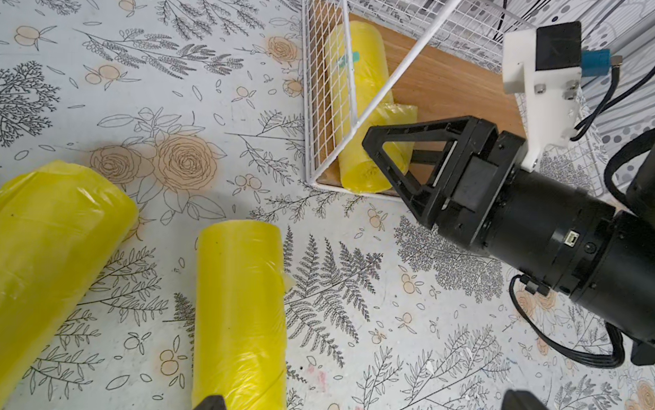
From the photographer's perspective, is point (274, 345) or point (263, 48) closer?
point (274, 345)

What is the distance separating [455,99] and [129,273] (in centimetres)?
35.4

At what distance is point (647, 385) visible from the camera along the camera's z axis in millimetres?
388

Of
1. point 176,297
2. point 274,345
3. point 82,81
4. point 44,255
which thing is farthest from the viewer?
point 82,81

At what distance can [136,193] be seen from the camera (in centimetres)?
24.5

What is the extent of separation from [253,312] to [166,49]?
20.7cm

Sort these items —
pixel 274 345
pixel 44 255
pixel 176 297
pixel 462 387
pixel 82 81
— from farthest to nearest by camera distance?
pixel 462 387
pixel 82 81
pixel 176 297
pixel 274 345
pixel 44 255

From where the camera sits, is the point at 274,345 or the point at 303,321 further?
the point at 303,321

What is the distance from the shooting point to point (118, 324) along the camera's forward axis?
0.22 m

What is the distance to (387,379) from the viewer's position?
0.27m

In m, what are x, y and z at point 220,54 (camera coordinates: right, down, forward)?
(-0.087, -0.117, 0.309)

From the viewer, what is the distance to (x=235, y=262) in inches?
8.30

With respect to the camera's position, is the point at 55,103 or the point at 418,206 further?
the point at 55,103

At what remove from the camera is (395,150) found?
26.2 cm

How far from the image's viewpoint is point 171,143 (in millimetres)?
266

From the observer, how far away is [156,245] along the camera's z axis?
9.39 inches

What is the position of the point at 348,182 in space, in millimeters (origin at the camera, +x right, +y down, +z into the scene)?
(18, -17, 283)

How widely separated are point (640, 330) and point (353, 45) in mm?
261

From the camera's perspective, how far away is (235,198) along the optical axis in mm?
270

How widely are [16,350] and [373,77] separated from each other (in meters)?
0.26

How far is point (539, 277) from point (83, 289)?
0.24 metres

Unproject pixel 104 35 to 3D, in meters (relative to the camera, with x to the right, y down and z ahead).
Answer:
(-0.158, -0.114, 0.274)

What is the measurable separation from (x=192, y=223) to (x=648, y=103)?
72.5 cm
